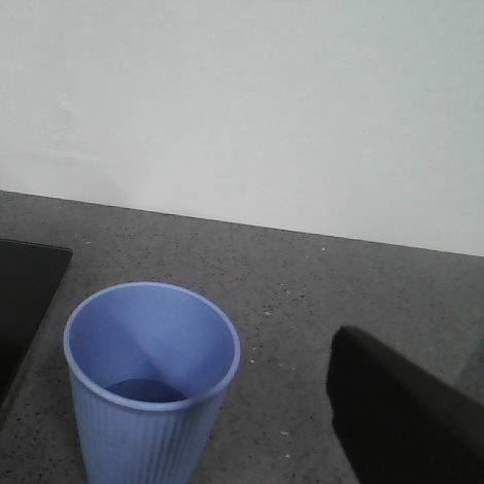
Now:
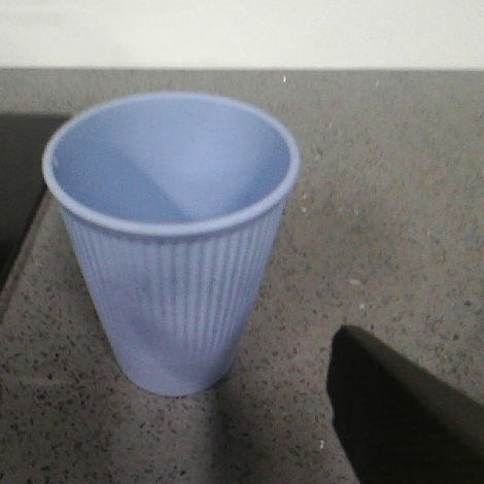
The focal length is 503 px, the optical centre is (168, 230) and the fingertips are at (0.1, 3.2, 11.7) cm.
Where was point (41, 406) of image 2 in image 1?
out of view
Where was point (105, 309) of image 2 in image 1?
[90, 449]
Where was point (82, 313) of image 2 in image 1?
[64, 438]
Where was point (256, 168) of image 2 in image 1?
[212, 349]
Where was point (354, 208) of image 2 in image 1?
[292, 365]
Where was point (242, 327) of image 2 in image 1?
[191, 468]
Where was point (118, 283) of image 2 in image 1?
[106, 435]
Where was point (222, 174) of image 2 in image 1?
[188, 345]
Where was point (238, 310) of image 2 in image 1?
[189, 460]
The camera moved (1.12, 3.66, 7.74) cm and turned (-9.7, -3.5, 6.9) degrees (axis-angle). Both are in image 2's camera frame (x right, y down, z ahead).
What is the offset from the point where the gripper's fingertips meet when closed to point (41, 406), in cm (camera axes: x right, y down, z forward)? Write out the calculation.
In image 1: out of view, so can't triangulate
Depth by eye: about 21.5 cm
Right of the camera = (x - centre x) * depth / focal length = (41 - 168) * 21.5 / 503 = -5.4 cm
Down from the camera = (y - centre y) * depth / focal length = (406 - 230) * 21.5 / 503 = 7.5 cm
From the fingertips = (right, down, depth) - fingertips = (-5.4, 7.5, 21.5) - (0.1, 3.2, 11.7) = (-5.5, 4.3, 9.8) cm
Between the fingers? no
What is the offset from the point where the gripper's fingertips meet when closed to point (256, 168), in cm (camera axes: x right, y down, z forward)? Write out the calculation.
In image 1: (212, 349)
Lens distortion: small
Corrected for the turn = (212, 349) rotated by (9.7, 3.5, -6.9) degrees = (250, 255)
Shift in y = 255 - 168 = 87 px
Pixels from centre = 255 - 230 = 25 px
Depth = (focal length * move down - pixels from centre * move ahead) / shift = (503 * 3.66 - 25 * 7.74) / 87 = (1840.98 - 193.5) / 87 = 1647.48 / 87 = 18.9 cm
Right of the camera = (x - centre x) * depth / focal length = (256 - 168) * 18.9 / 503 = 3.3 cm
Down from the camera = (y - centre y) * depth / focal length = (168 - 230) * 18.9 / 503 = -2.3 cm
From the fingertips = (right, down, depth) - fingertips = (3.3, -2.3, 18.9) - (0.1, 3.2, 11.7) = (3.2, -5.5, 7.2) cm
Between the fingers? no
